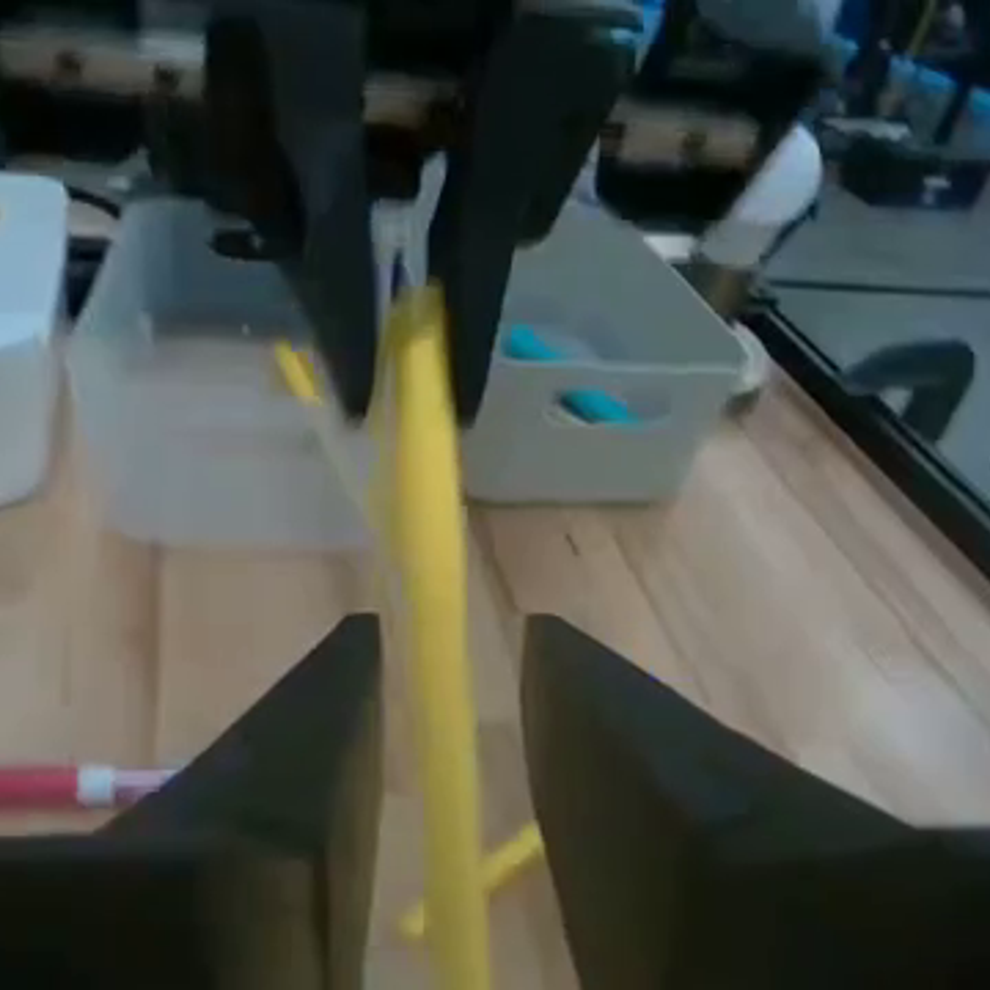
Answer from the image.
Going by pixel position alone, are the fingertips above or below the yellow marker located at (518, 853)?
above
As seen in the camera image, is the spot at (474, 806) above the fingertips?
no
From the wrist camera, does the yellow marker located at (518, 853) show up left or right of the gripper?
right
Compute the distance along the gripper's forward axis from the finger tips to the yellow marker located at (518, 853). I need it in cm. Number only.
12.6
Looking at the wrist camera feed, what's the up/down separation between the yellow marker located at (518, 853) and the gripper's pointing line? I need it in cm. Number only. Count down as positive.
14.5
